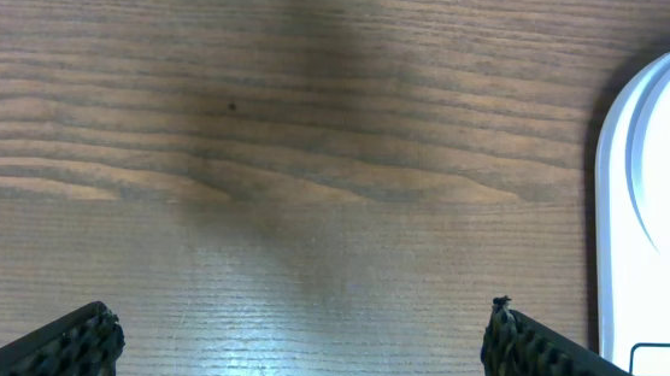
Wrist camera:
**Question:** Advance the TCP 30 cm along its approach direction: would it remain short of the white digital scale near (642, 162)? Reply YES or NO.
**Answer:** NO.

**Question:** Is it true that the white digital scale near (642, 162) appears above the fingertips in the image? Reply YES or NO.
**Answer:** YES.

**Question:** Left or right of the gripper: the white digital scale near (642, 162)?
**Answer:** I'm going with right.

